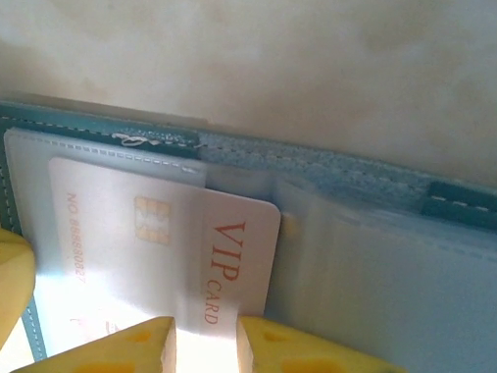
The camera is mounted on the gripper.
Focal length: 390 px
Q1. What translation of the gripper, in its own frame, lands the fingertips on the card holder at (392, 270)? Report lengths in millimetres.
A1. 33 mm right; 29 mm up; 12 mm back

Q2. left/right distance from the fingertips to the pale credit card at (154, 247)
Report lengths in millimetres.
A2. 13 mm left

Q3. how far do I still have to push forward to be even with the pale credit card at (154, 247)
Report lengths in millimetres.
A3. around 7 mm

